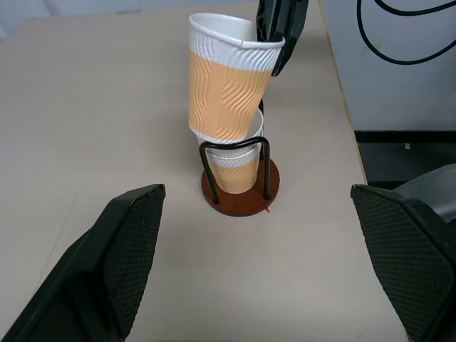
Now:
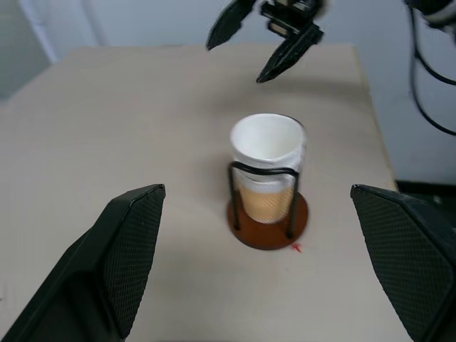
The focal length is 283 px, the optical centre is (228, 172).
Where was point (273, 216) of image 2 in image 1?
[247, 184]
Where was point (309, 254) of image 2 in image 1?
[284, 216]
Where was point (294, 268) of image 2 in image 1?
[270, 231]
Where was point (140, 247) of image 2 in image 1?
on the gripper
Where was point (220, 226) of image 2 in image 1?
[197, 198]
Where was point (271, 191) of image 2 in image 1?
[240, 163]
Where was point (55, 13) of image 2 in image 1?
out of view
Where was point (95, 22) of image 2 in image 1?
out of view
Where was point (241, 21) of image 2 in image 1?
out of view
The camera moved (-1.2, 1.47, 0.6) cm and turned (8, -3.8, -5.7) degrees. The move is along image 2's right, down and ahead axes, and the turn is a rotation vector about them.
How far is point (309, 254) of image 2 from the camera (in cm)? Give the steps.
In image 1: (284, 216)
Lens distortion: small
Without the rotation = (284, 216) rotated by (-8, 3.8, 5.7) degrees = (299, 265)
Parallax in y = 265 - 254 = 11 px
Pixels from centre = 265 - 172 = 93 px
Depth = (focal length * move down - pixels from centre * move ahead) / parallax = (283 * 1.47 - 93 * 0.6) / 11 = (416.01 - 55.8) / 11 = 360.21 / 11 = 32.7 cm
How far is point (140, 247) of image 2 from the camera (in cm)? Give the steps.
In image 1: it moves with the camera, so can't triangulate
Estimated depth: about 7.9 cm
